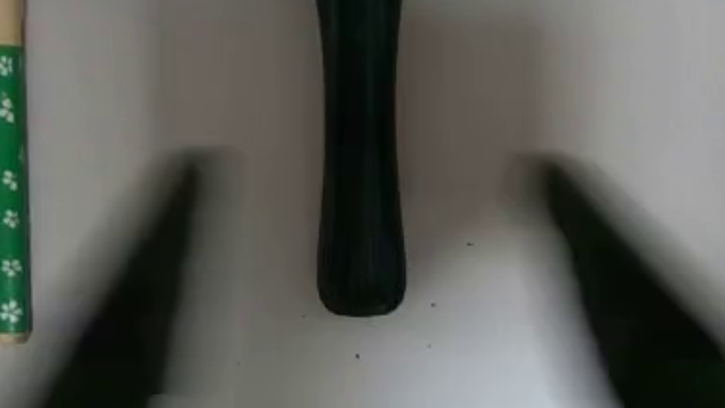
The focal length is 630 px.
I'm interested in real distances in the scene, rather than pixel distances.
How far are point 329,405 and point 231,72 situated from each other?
0.099 meters

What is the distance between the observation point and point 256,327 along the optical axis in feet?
0.590

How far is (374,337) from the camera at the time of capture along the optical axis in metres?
0.181

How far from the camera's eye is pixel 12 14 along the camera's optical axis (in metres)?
0.155

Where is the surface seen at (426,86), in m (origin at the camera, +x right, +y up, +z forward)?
(0.016, 0.031, 0.165)

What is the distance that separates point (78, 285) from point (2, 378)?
0.123 ft

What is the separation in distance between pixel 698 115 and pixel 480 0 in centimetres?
6.5

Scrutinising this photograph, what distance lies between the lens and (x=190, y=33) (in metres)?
0.163

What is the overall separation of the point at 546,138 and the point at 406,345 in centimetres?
6.9

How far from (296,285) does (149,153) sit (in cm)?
5.5

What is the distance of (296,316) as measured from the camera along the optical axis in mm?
180

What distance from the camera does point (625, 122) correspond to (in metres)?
0.169

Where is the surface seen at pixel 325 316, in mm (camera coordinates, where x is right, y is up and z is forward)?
(-11, -32, 180)

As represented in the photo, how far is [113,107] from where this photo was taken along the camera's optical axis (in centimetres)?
16.7

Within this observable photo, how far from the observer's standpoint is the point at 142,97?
166 mm

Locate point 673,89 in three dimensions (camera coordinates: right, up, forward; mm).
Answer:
(81, 30, 167)

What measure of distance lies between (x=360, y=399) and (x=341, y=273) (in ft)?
0.153

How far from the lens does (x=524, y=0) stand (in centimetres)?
16.1
